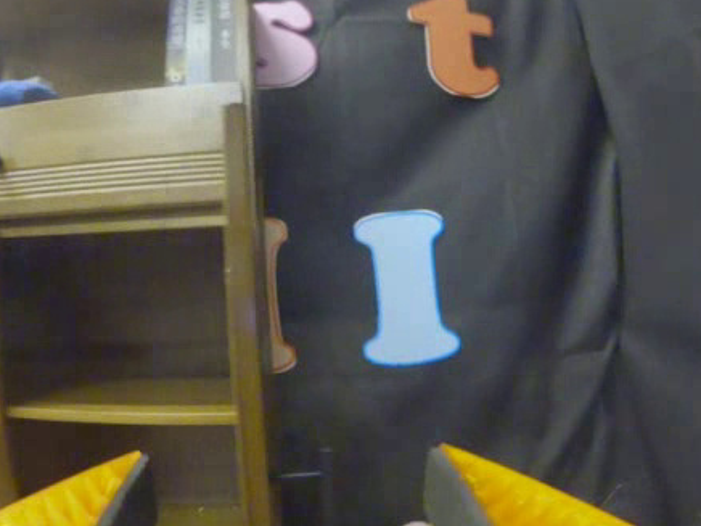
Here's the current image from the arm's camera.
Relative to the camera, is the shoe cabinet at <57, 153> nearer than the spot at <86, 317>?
yes
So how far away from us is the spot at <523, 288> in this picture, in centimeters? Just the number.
93.8
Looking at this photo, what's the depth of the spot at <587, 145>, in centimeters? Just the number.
99.2
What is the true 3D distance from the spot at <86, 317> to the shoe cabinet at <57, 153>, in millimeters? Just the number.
428
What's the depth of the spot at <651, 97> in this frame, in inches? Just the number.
34.9
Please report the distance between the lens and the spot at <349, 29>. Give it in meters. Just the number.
0.967
